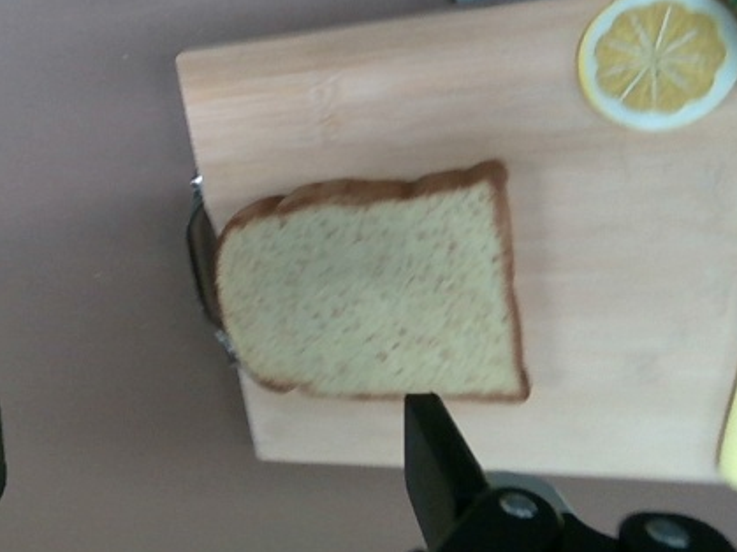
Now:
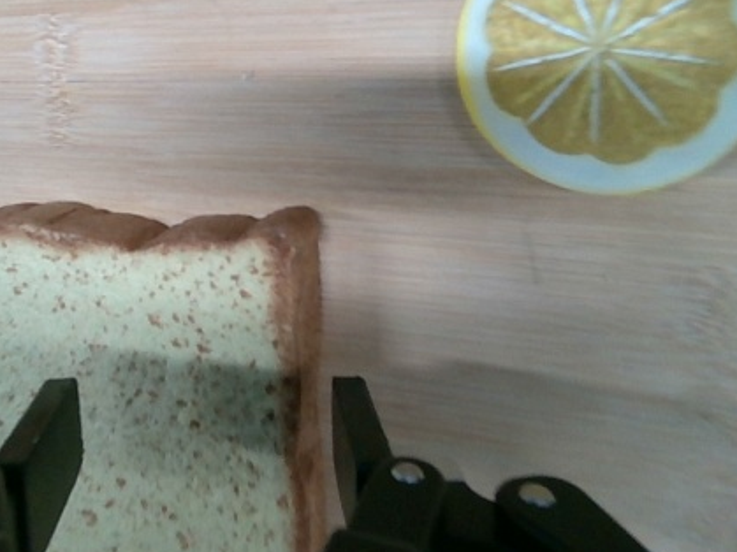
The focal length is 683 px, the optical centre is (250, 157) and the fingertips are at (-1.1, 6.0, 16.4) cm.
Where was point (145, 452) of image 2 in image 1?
[417, 311]
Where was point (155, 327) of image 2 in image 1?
[422, 240]
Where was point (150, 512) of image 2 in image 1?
[422, 345]
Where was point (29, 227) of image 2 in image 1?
[335, 197]
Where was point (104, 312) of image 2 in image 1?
[389, 237]
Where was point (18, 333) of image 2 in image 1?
[329, 260]
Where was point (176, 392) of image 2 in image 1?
[438, 273]
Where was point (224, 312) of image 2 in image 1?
[465, 224]
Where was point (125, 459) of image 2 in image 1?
[405, 318]
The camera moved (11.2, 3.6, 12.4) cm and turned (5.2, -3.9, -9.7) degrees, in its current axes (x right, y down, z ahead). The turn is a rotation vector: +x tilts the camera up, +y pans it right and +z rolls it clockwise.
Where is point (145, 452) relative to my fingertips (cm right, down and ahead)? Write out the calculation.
Same point in image 1: (417, 311)
Lens distortion: small
Corrected for the turn = (417, 311) rotated by (-5.2, 3.9, 9.7) degrees = (437, 412)
Parallax in x = 437 − 145 = 292 px
Pixels from centre = 437 − 250 = 187 px
Depth = (focal length × move right − pixels from centre × move ahead) ÷ parallax = (683 × 11.2 − 187 × 12.4) ÷ 292 = (7649.6 − 2318.8) ÷ 292 = 5330.8 ÷ 292 = 18.3 cm
Right of the camera = (x − centre x) × depth ÷ focal length = (145 − 250) × 18.3 ÷ 683 = -2.8 cm
Down from the camera = (y − centre y) × depth ÷ focal length = (452 − 157) × 18.3 ÷ 683 = 7.9 cm
From the fingertips = (right, down, depth) − fingertips = (-2.8, 7.9, 18.3) − (-1.1, 6.0, 16.4) = (-1.7, 1.9, 1.9) cm
If I closed now, would that point be between the fingertips? no
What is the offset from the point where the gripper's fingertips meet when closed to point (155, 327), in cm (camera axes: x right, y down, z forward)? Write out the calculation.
Same point in image 1: (422, 240)
Lens distortion: small
Corrected for the turn = (422, 240) rotated by (-5.2, 3.9, 9.7) degrees = (453, 339)
Parallax in x = 453 − 155 = 298 px
Pixels from centre = 453 − 250 = 203 px
Depth = (focal length × move right − pixels from centre × move ahead) ÷ parallax = (683 × 11.2 − 203 × 12.4) ÷ 298 = (7649.6 − 2517.2) ÷ 298 = 5132.4 ÷ 298 = 17.2 cm
Right of the camera = (x − centre x) × depth ÷ focal length = (155 − 250) × 17.2 ÷ 683 = -2.4 cm
Down from the camera = (y − centre y) × depth ÷ focal length = (327 − 157) × 17.2 ÷ 683 = 4.3 cm
From the fingertips = (right, down, depth) − fingertips = (-2.4, 4.3, 17.2) − (-1.1, 6.0, 16.4) = (-1.3, -1.7, 0.8) cm
If I closed now, would that point be between the fingertips? maybe
